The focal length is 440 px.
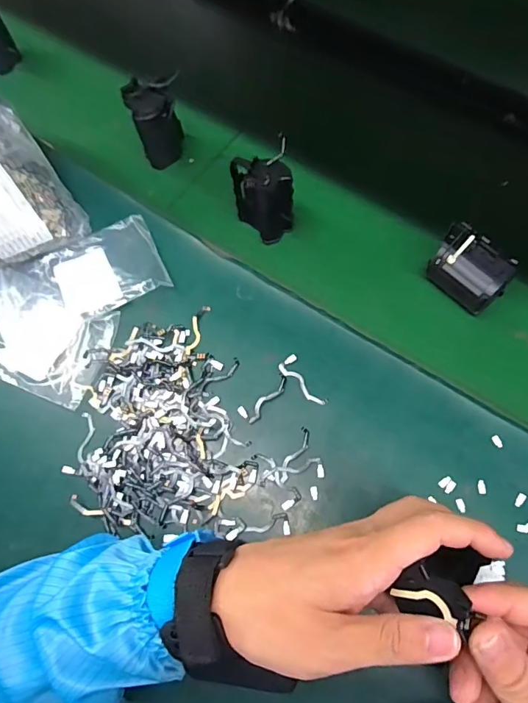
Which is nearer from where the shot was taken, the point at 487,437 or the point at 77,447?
the point at 487,437

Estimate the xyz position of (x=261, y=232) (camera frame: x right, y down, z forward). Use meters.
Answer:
(0.001, -0.114, 0.458)

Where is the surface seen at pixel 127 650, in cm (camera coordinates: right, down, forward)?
(-7.3, 16.4, 23.1)

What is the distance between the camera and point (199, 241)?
0.452 m

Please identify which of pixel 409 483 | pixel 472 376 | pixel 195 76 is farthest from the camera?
pixel 195 76

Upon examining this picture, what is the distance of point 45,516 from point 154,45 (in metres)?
0.622

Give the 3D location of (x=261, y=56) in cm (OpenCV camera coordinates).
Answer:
(0.3, -40.4, 67.7)

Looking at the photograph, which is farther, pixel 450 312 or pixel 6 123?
pixel 6 123

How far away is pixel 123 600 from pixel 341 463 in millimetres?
187

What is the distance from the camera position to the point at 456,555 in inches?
9.71

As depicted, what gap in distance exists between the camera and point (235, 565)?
0.230 meters

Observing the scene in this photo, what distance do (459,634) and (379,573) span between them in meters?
0.045

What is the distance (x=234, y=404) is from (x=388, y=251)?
8.21 inches

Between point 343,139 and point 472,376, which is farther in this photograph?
point 343,139

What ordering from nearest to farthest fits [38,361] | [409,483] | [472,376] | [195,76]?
[409,483]
[472,376]
[38,361]
[195,76]

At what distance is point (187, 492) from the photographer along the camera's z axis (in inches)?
14.01

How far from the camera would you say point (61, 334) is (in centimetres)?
42.5

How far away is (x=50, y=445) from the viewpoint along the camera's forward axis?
390mm

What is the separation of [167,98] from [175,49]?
0.276 metres

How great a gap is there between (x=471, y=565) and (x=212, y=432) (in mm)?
221

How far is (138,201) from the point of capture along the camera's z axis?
0.489 metres

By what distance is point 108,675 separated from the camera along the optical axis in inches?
9.43

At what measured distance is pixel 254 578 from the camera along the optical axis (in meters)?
0.217
